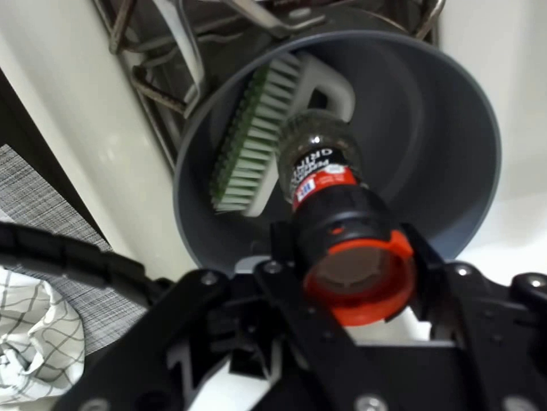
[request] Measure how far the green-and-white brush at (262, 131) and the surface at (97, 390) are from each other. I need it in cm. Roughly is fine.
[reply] 19
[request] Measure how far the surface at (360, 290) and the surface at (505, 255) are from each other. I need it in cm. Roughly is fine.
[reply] 34
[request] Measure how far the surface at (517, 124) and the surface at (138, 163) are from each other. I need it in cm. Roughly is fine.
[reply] 31
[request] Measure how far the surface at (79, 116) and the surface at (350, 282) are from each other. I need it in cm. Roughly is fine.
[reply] 25
